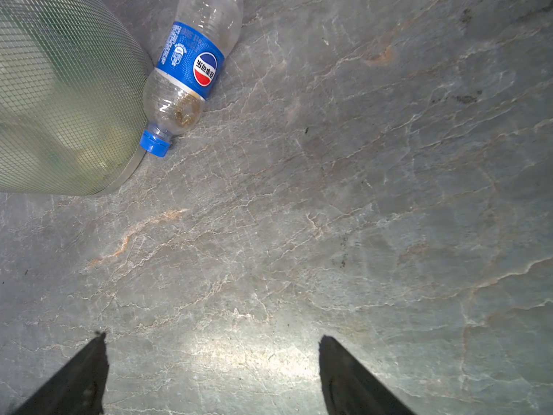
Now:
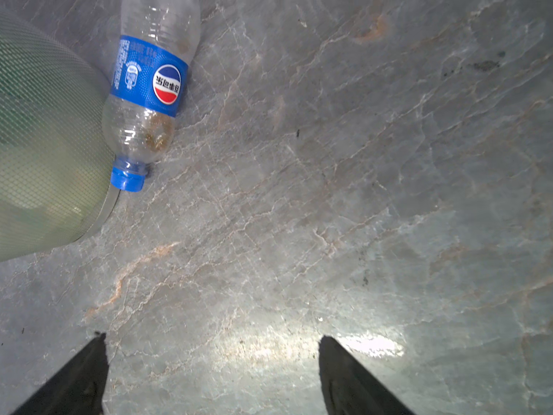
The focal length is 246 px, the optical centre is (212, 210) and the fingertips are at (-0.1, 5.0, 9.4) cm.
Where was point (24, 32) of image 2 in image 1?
[95, 3]
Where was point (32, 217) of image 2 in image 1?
[69, 157]
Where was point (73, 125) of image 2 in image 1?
[119, 87]
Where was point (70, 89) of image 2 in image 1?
[123, 58]
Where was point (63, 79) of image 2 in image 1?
[119, 48]
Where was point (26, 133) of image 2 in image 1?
[84, 82]
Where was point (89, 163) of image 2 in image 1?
[125, 123]
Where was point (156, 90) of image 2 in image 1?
[195, 71]
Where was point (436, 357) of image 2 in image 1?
[392, 336]
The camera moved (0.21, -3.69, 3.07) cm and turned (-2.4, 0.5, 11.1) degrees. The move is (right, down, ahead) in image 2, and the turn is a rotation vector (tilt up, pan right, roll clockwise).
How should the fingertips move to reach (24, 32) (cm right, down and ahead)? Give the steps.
In image 1: (95, 3)
Lens distortion: small, but non-square pixels can throw off triangulation
Depth ≈ 18.8 cm
Right of the camera ≈ -14.4 cm
Down from the camera ≈ -12.8 cm
Offset = (right, down, depth) − fingertips = (-14.4, -12.8, 18.8) − (-0.1, 5.0, 9.4) = (-14.3, -17.8, 9.4) cm
Between the fingers? no
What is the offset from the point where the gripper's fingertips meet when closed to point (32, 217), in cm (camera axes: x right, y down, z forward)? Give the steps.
In image 1: (69, 157)
Lens distortion: small, but non-square pixels can throw off triangulation
Depth ≈ 21.2 cm
Right of the camera = (x − centre x) × depth ÷ focal length = (32 − 212) × 21.2 ÷ 246 = -15.5 cm
Down from the camera = (y − centre y) × depth ÷ focal length = (217 − 210) × 21.2 ÷ 246 = 0.6 cm
Offset = (right, down, depth) − fingertips = (-15.5, 0.6, 21.2) − (-0.1, 5.0, 9.4) = (-15.4, -4.4, 11.8) cm
Between the fingers? no
